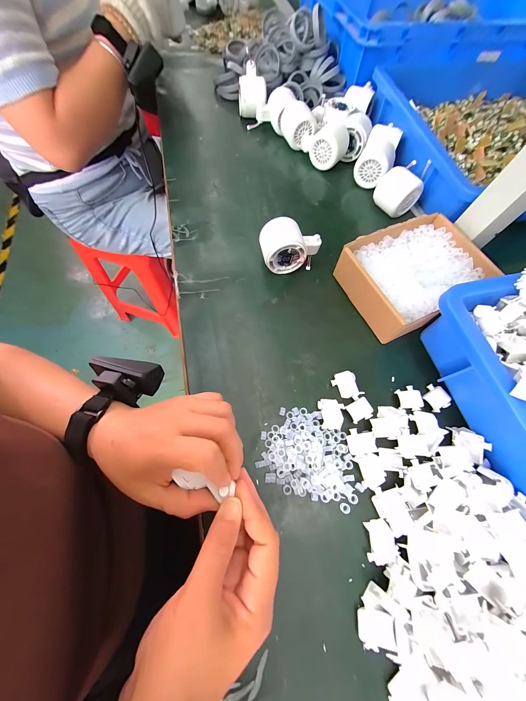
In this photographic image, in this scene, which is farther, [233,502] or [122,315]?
[122,315]

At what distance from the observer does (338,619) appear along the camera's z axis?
0.697ft

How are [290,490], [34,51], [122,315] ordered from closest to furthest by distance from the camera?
[290,490]
[34,51]
[122,315]

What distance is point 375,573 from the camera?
0.224m

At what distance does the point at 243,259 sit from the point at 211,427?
25.9 cm

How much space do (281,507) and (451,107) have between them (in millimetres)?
842

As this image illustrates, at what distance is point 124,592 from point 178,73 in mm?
949

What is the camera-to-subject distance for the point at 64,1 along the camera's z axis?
35.8 cm

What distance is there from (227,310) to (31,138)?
415mm

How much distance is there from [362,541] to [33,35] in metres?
0.745

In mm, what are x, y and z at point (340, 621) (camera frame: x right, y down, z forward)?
(68, 237, 212)

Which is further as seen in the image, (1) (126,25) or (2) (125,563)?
(1) (126,25)

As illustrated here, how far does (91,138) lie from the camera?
40.0cm

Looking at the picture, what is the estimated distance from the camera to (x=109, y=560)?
0.259 metres

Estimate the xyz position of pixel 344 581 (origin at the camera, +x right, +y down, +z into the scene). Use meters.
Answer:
(0.075, 0.212, 0.222)

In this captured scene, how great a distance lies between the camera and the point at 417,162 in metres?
0.409

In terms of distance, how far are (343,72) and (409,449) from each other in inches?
30.07

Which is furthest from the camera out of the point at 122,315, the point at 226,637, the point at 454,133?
the point at 122,315

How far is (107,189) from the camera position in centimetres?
56.4

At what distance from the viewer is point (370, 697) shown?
194 mm

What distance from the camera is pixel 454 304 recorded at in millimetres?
254

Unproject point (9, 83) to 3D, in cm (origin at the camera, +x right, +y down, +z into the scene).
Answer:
(-34.8, -36.6, 33.1)

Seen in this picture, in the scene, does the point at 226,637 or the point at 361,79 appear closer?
the point at 226,637
